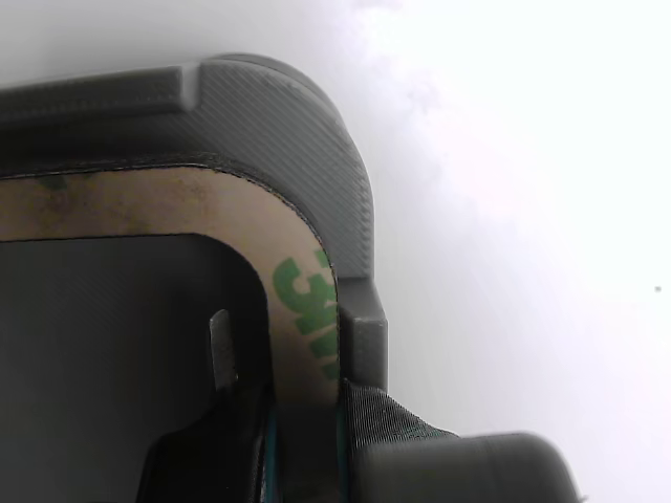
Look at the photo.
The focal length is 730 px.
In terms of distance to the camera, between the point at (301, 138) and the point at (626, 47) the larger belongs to the point at (626, 47).
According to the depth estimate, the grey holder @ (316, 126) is 0.13 m from the camera.
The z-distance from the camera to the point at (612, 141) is 0.19 m.
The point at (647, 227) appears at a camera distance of 0.20 m.
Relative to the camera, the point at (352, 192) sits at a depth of 0.14 m.
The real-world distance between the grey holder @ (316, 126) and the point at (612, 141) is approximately 0.10 m.
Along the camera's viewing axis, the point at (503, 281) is 0.20 m out.
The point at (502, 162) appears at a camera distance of 0.19 m.
